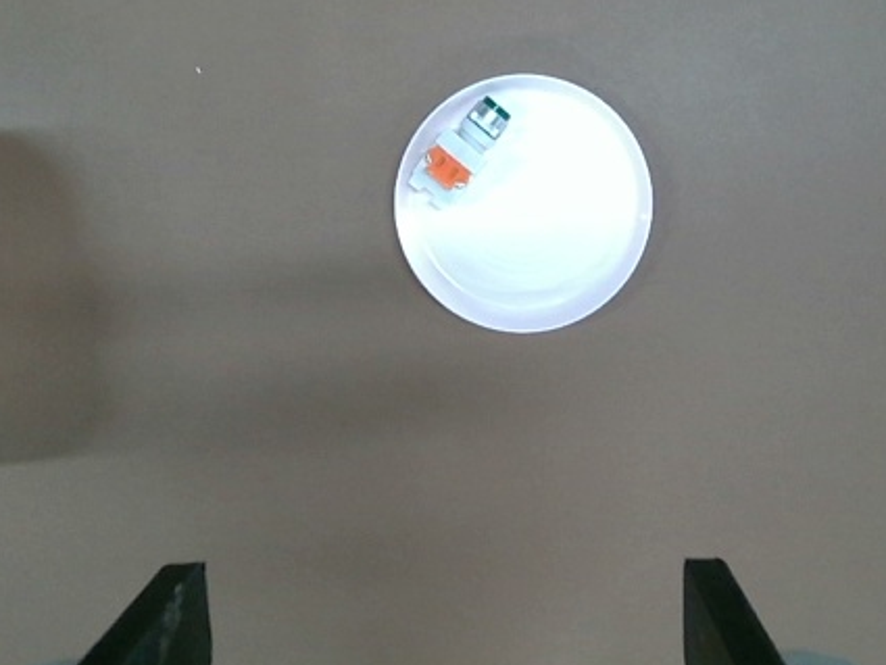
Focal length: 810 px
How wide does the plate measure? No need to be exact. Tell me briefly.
The true width of the plate is 185 mm.
